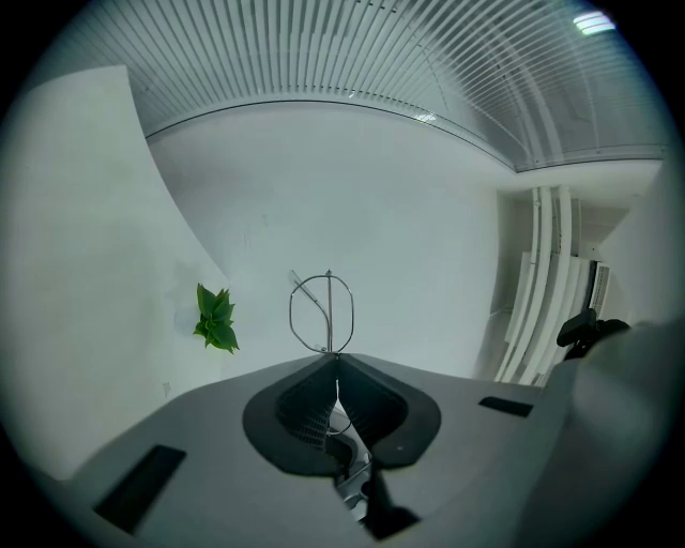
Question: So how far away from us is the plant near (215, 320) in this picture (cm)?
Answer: Approx. 31.6 centimeters.

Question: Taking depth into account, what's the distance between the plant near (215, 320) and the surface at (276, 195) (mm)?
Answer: Approx. 491 millimeters.

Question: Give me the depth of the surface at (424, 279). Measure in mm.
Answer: Approx. 698 millimeters.

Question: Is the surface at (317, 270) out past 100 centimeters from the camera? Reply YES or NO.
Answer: NO.

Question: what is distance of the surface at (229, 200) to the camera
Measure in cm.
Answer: Approx. 52.5 centimeters.

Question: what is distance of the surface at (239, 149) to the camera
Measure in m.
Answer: Approx. 0.377 meters.

